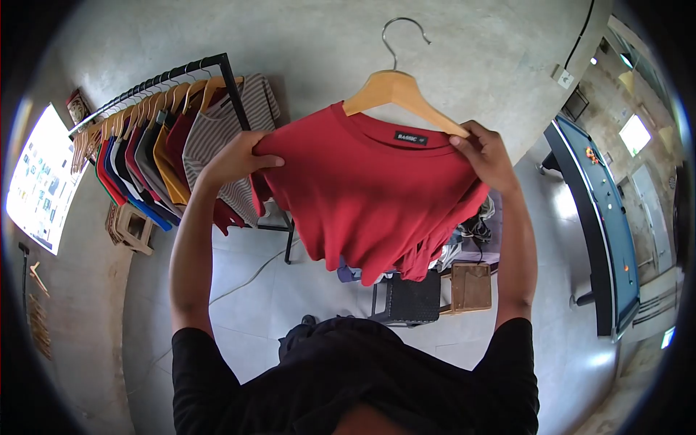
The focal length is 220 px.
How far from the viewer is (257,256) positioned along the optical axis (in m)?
1.51

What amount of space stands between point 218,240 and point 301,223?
4.399ft

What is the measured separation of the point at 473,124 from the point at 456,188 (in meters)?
0.14

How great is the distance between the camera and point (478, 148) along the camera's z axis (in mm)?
287

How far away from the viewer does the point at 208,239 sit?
12.06 inches

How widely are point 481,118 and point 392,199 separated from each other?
79.0cm

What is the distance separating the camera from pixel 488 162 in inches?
10.96

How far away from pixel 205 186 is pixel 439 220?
472 mm

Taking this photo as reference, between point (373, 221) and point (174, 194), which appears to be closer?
point (373, 221)

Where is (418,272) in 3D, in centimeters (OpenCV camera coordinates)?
(28.7, 23.6, 89.5)

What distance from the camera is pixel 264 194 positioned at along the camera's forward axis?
497 mm

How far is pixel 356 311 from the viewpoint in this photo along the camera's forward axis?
1399mm

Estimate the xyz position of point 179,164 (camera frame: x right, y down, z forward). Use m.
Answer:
(-0.543, -0.163, 0.540)

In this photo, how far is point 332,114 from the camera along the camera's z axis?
0.914 ft

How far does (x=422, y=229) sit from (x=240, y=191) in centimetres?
73.7

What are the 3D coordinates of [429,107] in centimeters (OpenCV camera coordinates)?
(10.5, -14.6, 26.0)

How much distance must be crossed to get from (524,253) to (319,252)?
61.7 cm

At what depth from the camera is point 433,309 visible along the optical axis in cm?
101.2

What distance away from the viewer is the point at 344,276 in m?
0.97
